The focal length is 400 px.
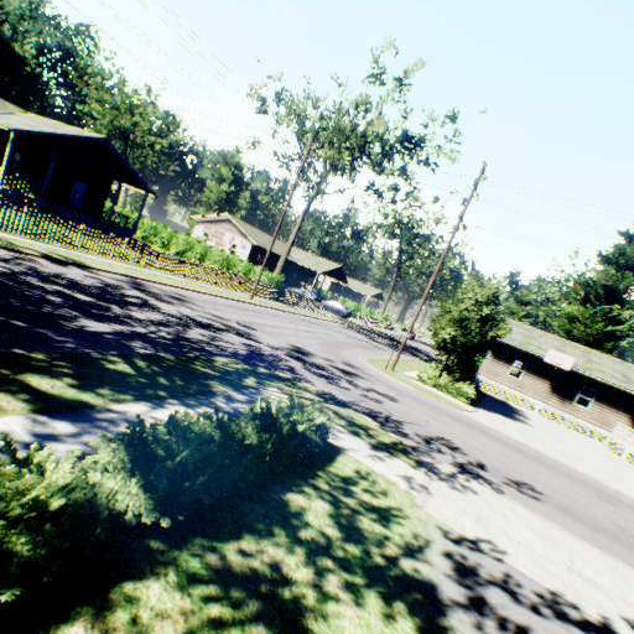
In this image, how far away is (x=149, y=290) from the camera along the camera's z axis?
1715cm

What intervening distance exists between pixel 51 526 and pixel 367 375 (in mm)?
15947

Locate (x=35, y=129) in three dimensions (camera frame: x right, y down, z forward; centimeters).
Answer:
(-1781, -1174, 2544)

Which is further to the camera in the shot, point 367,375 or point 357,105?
point 357,105

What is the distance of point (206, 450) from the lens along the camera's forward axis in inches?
182

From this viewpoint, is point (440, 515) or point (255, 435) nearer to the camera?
point (255, 435)

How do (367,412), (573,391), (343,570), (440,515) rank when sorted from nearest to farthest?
(343,570) < (440,515) < (367,412) < (573,391)

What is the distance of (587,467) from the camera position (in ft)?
58.8

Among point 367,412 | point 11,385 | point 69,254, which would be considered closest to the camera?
point 11,385

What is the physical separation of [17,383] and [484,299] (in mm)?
20525

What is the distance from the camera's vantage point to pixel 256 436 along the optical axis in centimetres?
570

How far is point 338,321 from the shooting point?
42632 millimetres

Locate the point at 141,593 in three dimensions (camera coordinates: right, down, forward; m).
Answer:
(-1.55, 2.46, 3.31)

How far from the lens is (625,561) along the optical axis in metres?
8.67

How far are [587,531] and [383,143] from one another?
32486 mm

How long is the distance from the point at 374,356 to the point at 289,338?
9208mm

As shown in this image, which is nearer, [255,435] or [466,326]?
[255,435]

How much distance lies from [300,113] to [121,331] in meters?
36.2

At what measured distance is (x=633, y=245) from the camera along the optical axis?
39.2 metres

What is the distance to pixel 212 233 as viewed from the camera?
53.5m

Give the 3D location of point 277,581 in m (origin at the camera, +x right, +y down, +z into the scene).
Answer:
(-0.42, 2.86, 4.08)

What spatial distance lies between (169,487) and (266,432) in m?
2.14

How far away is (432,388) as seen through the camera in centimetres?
2231
